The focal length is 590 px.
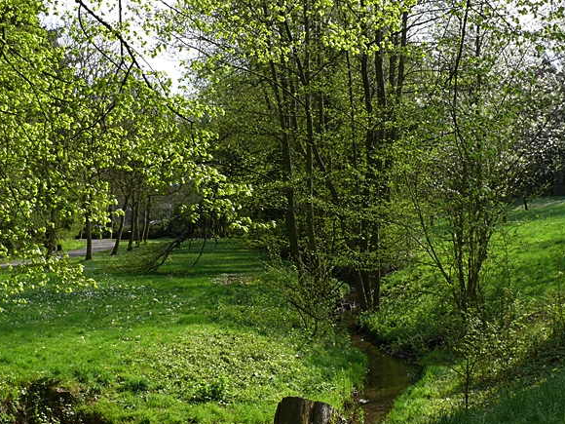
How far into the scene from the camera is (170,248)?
2337 cm

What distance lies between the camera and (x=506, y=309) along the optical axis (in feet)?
34.8

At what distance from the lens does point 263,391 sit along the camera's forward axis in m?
10.9

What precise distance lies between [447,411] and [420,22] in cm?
1229

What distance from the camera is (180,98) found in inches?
294

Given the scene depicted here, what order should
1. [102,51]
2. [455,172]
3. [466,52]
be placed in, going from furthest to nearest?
[466,52] → [455,172] → [102,51]

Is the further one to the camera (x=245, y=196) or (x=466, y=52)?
(x=466, y=52)

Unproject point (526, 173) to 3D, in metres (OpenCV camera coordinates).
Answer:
(5.55, -0.88, 13.43)

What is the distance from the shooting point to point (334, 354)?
45.0 ft

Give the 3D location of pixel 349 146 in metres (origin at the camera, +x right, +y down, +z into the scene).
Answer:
(2.17, -2.12, 19.25)

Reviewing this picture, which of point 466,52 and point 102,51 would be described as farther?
point 466,52

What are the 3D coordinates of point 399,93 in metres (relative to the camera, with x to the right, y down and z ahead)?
(3.79, -3.83, 19.11)

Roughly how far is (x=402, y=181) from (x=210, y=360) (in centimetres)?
620

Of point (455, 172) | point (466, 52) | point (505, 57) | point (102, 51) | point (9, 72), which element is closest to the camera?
point (102, 51)

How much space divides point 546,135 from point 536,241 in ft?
36.5

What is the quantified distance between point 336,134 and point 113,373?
33.1 feet

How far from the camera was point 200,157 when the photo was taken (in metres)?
8.61

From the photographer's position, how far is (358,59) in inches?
742

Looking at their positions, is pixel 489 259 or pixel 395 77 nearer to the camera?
pixel 489 259

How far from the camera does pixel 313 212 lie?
18.3 metres

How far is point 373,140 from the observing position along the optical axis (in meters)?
17.8

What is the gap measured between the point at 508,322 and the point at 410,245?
14.5ft

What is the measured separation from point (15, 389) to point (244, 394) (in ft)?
12.8
